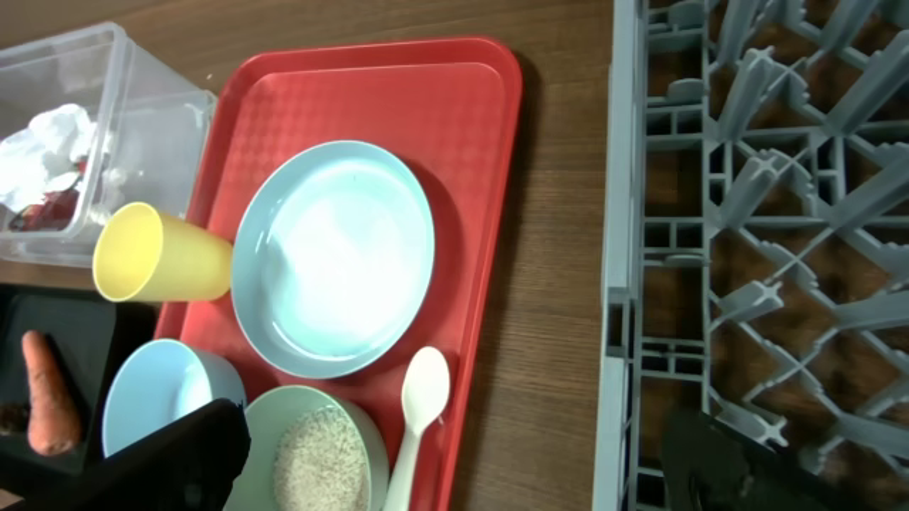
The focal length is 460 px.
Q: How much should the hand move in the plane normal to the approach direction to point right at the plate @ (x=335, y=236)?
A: Left: 9.4 centimetres / down: 7.0 centimetres
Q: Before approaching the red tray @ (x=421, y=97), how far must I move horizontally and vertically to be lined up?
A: Left: 2.5 centimetres / up: 3.2 centimetres
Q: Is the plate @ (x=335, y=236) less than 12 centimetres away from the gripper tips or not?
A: No
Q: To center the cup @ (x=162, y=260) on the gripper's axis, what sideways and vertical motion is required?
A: Left: 20.9 centimetres / down: 7.0 centimetres
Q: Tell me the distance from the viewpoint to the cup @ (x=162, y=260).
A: Approximately 33.1 centimetres
